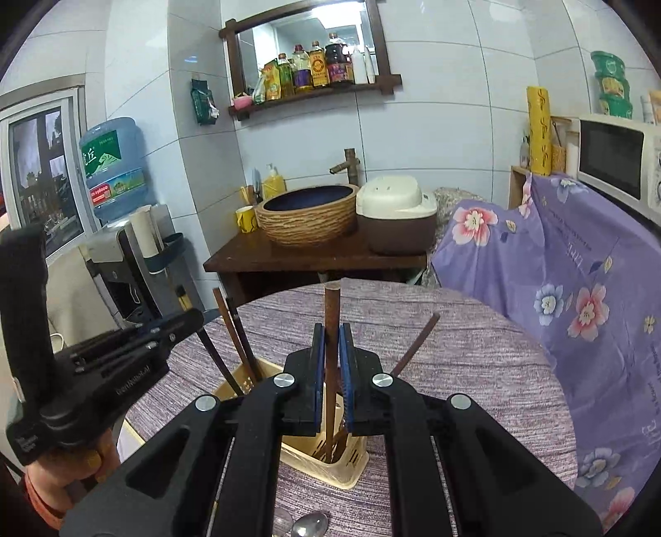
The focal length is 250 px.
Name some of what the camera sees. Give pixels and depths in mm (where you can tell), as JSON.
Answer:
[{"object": "rice cooker", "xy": [397, 215], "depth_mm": 631}, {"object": "round bench", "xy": [455, 372], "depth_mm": 349}, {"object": "cream slotted utensil holder", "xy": [331, 467], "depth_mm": 146}, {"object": "basin", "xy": [307, 219], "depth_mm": 760}, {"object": "metal spoon", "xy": [309, 527]}]

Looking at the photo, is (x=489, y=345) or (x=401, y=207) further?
(x=401, y=207)

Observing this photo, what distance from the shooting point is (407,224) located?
64.0cm

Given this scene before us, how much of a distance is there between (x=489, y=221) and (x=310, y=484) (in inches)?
28.41

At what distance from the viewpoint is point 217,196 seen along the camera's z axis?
3.191 feet

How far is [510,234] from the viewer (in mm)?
601

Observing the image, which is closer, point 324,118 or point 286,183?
point 324,118

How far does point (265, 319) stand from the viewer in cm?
54.6

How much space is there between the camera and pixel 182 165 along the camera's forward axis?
30.15 inches

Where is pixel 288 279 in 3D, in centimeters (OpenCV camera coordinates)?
(-19.5, 5.9, 114.7)

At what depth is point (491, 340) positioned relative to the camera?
37.5cm

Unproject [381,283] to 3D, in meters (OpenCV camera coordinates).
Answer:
(0.121, 0.040, 0.606)

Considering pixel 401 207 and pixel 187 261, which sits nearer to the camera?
pixel 401 207

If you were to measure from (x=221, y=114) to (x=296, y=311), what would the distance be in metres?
0.973

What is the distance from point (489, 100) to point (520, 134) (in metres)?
0.212

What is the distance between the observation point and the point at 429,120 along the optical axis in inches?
34.85

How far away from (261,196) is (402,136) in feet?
2.283

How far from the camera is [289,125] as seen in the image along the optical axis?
3.308 ft
